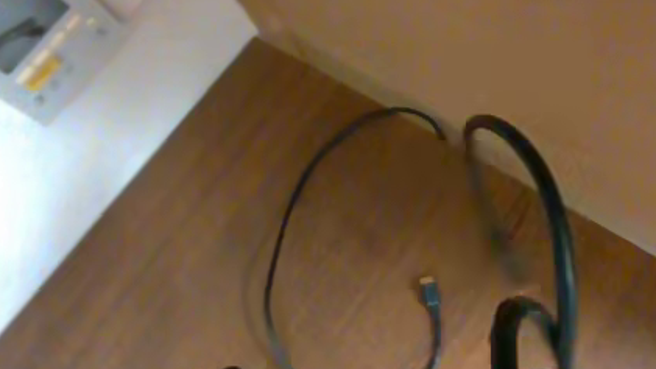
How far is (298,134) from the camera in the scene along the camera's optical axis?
599mm

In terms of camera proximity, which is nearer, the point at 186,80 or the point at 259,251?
the point at 259,251

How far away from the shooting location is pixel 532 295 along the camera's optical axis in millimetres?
445

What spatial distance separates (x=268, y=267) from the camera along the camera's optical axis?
542mm

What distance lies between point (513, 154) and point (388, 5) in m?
0.18

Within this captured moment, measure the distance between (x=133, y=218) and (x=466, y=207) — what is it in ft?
1.27

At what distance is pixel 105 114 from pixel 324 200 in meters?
0.25

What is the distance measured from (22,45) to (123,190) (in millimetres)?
210

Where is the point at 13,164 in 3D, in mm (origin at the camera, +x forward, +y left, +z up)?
(532, 304, 18)

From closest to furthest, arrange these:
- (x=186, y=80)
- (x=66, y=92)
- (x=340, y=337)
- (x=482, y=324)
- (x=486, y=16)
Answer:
1. (x=486, y=16)
2. (x=482, y=324)
3. (x=340, y=337)
4. (x=66, y=92)
5. (x=186, y=80)

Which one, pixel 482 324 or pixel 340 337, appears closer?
pixel 482 324

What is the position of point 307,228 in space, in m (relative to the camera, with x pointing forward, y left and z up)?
(0.546, 0.020, -0.047)

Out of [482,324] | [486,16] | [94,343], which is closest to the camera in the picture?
[486,16]

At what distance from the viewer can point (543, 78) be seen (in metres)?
0.33

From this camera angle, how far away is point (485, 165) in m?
0.51

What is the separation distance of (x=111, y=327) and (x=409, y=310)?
12.94 inches

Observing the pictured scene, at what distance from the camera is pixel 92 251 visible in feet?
2.04

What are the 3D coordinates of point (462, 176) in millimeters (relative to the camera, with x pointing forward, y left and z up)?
(515, -140, 8)

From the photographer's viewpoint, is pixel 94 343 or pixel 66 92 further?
pixel 94 343

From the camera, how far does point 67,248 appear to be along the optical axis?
0.63 metres

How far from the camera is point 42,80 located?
0.51 metres

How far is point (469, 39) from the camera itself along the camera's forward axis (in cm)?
35.4

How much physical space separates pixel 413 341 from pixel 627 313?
193mm
